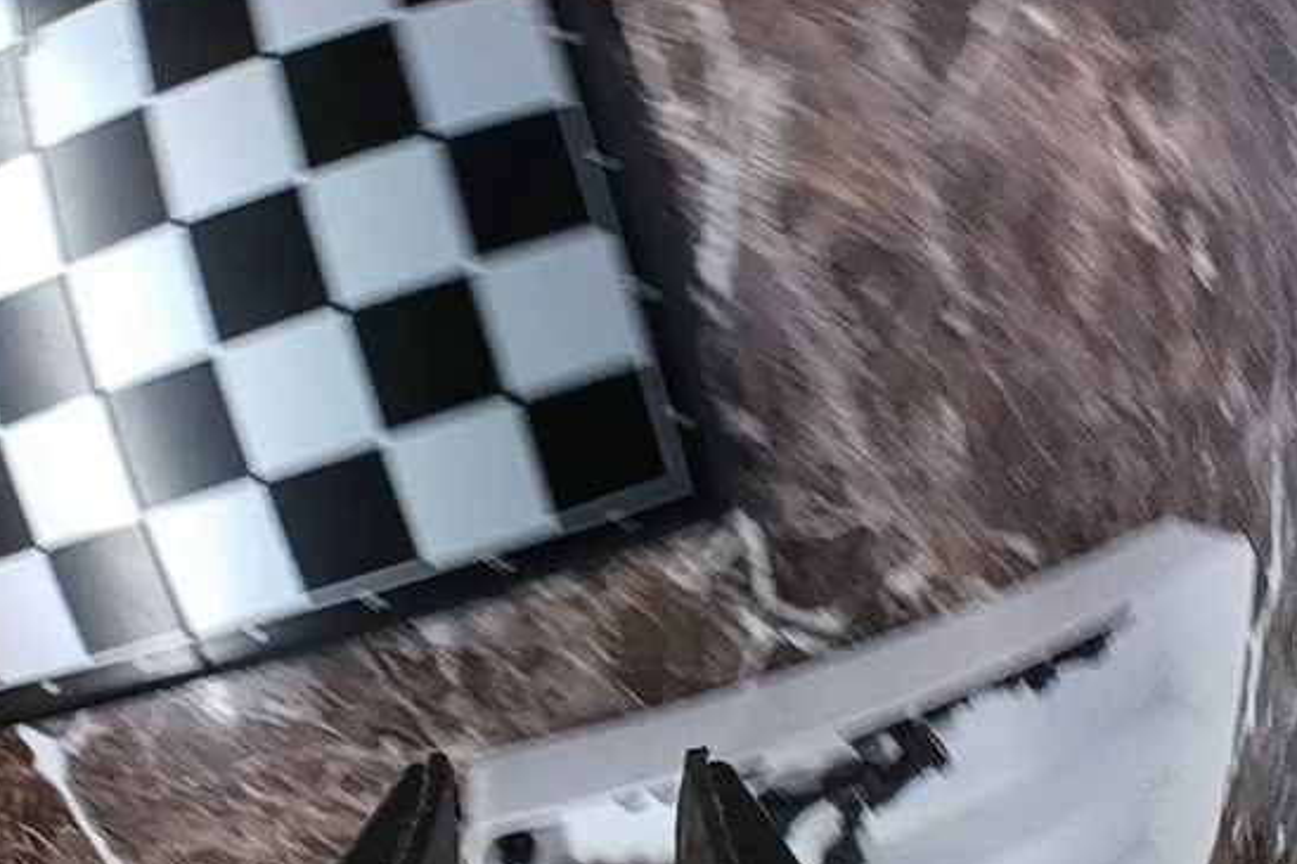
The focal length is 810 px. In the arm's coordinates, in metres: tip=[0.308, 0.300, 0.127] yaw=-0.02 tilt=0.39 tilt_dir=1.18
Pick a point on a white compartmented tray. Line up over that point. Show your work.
White compartmented tray: at (1073, 765)
Where the gripper would land: (507, 573)
Error right in the image: about 0.199 m
Error up in the image: about -0.095 m
Image right, in the arm's axes = (cos(yaw), sin(yaw)) = (cos(-0.02), sin(-0.02)) = (1.000, -0.020)
Image up, in the arm's axes = (-sin(yaw), cos(yaw)) = (0.020, 1.000)
Move = error right * image right + error up * image up = 0.199 * (1.000, -0.020) + (-0.095) * (0.020, 1.000) = (0.197, -0.099) m
Goal = tip + move = (0.308, 0.300) + (0.197, -0.099) = (0.505, 0.201) m
Distance to move = sqrt(0.197^2 + (-0.099)^2) = 0.220 m
Lined up already (within 0.02 m)? 0.220 >= 0.02, so no
